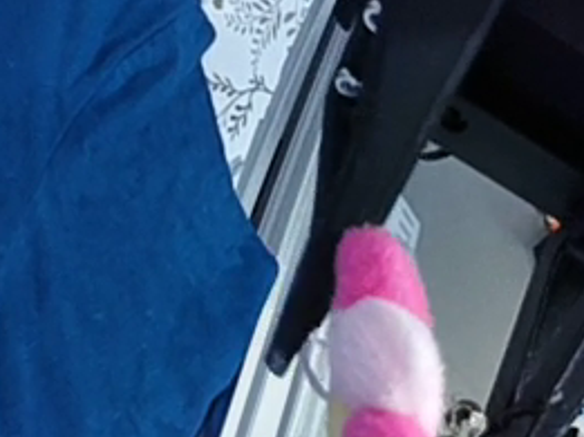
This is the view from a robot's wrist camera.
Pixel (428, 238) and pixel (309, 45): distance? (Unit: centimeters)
17.9 centimeters

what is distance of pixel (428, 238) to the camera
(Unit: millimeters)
552 millimeters

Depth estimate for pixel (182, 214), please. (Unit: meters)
0.337 meters

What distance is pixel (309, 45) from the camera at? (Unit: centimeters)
45.3 centimeters

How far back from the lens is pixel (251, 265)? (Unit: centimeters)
36.5 centimeters

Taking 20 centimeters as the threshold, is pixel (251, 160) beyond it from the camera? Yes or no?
yes

